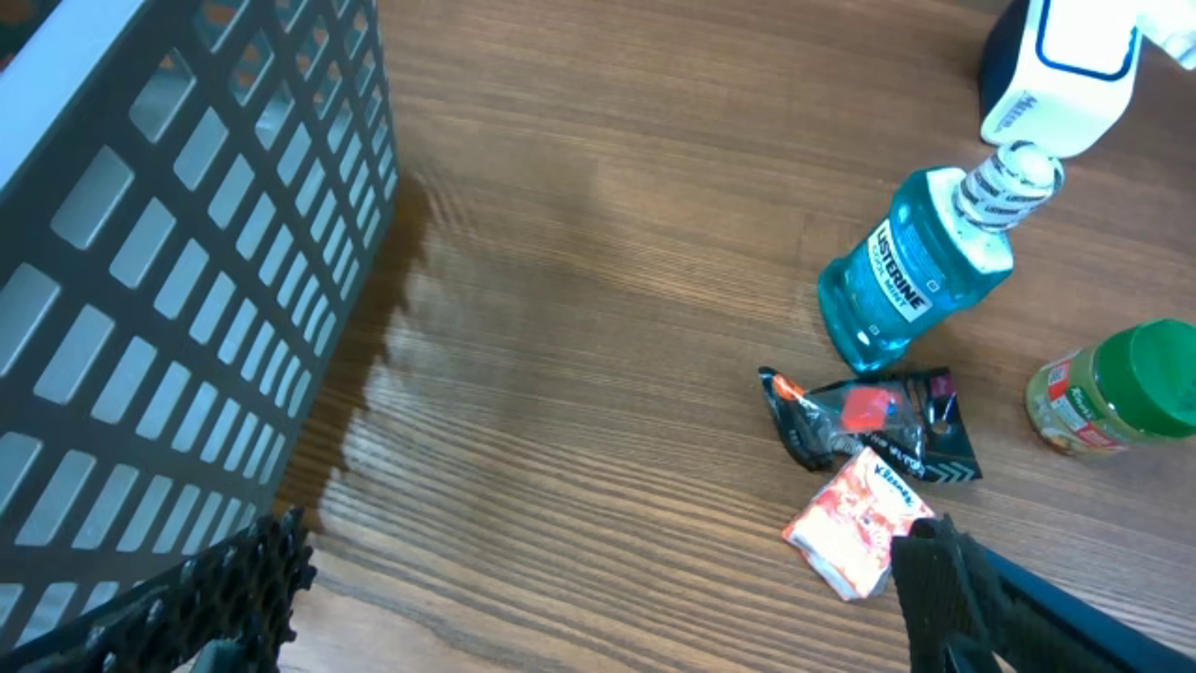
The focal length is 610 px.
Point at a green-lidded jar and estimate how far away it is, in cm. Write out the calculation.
Pixel: (1110, 395)
Edges: (1105, 341), (1128, 447)
Size in pixels = sqrt((1128 - 1105)^2 + (447 - 341)^2) = 108 px
Physical size: about 6.4 cm
Depth = focal length * physical size / size in pixels = 610 * 6.4 / 108 = 36.1 cm
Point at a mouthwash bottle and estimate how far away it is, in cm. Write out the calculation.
Pixel: (927, 264)
Edges: (893, 202), (985, 294)
Size in pixels = sqrt((985 - 893)^2 + (294 - 202)^2) = 130 px
Physical size: about 6.7 cm
Depth = focal length * physical size / size in pixels = 610 * 6.7 / 130 = 31.4 cm
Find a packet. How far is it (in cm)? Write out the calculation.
Pixel: (866, 507)
Edges: (819, 572), (905, 486)
Size in pixels = sqrt((905 - 819)^2 + (572 - 486)^2) = 122 px
Physical size: about 7.2 cm
Depth = focal length * physical size / size in pixels = 610 * 7.2 / 122 = 36.0 cm
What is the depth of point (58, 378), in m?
0.161
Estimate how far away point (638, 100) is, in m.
0.495
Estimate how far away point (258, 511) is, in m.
0.320
